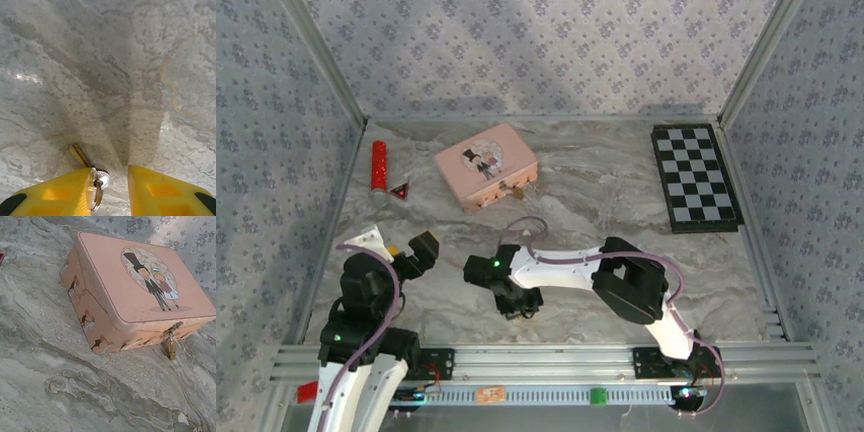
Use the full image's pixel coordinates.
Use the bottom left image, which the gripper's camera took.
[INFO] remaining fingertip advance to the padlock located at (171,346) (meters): 0.31
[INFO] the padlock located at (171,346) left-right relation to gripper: right
